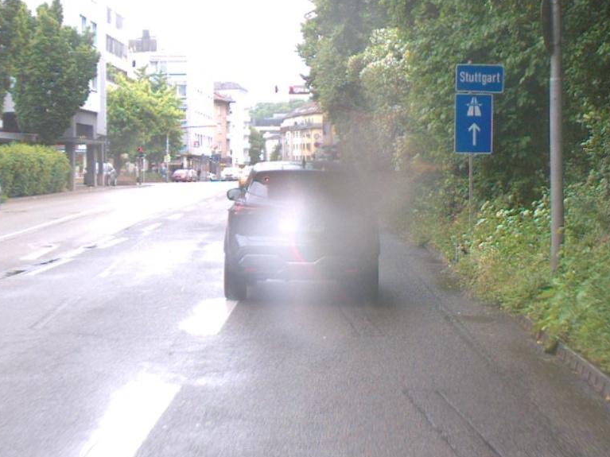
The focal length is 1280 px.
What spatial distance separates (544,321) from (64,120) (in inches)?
2456

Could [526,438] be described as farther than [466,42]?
No

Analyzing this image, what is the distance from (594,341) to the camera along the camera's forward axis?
33.9ft

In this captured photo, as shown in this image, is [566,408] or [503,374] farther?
[503,374]

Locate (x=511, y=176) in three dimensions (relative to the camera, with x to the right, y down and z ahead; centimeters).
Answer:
(351, -85, 2186)

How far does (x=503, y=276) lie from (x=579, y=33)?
128 inches

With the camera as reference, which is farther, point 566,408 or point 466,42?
point 466,42

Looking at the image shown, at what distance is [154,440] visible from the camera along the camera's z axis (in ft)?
23.6

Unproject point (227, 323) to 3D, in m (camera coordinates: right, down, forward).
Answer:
(-0.82, 0.96, 13.57)

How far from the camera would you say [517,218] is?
17.8 meters

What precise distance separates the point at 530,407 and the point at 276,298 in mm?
6037

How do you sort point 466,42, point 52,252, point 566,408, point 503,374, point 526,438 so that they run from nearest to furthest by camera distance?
point 526,438, point 566,408, point 503,374, point 466,42, point 52,252

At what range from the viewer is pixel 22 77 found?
7075 cm

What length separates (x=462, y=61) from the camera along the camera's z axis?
22.0 meters

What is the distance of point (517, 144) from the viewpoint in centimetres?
2058

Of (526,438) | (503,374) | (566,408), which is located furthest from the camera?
(503,374)

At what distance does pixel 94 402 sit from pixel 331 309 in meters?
5.85

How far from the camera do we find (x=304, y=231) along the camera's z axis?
1407 centimetres

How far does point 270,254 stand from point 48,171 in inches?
2088

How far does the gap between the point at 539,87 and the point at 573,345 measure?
455 inches

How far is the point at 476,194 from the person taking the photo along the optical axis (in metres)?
22.1

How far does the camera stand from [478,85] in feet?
65.9

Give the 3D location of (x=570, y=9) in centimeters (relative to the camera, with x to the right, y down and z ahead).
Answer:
(308, -243, 1488)
